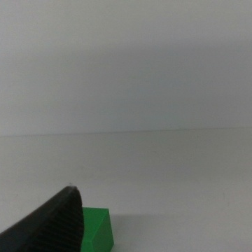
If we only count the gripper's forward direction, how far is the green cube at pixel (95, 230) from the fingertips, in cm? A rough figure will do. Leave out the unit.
17
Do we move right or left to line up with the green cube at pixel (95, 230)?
left
